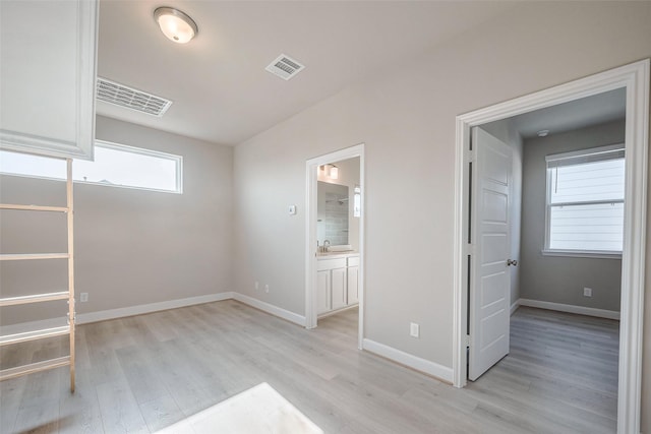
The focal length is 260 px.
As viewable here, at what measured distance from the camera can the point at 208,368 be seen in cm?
250

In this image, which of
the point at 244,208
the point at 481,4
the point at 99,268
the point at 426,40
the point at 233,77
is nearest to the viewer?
the point at 481,4

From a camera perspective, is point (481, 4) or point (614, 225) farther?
point (614, 225)

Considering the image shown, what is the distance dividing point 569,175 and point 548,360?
326 centimetres

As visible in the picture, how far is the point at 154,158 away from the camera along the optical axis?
4383mm

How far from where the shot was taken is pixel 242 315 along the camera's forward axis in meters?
4.06

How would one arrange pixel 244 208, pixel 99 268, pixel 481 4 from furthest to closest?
pixel 244 208 > pixel 99 268 > pixel 481 4

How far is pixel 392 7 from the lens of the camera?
6.36ft

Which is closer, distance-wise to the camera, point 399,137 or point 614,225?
point 399,137

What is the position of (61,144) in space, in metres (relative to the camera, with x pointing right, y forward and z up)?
(-1.88, 1.86, 0.51)

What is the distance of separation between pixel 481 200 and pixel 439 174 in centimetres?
45

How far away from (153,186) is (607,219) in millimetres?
7205

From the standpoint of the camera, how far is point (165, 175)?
14.7 ft

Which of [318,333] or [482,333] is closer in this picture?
[482,333]

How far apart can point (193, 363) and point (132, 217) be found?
2.69 metres

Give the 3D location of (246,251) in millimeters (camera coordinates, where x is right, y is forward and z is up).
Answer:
(-1449, 4801, -636)

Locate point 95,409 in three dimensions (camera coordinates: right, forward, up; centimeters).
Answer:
(-170, 193, -142)

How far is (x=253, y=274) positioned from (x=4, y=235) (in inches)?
122

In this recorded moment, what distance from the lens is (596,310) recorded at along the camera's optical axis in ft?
13.2

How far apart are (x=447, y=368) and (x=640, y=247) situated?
5.11 feet

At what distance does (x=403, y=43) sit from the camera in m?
2.33

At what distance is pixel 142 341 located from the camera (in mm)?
3105

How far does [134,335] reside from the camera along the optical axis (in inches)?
128
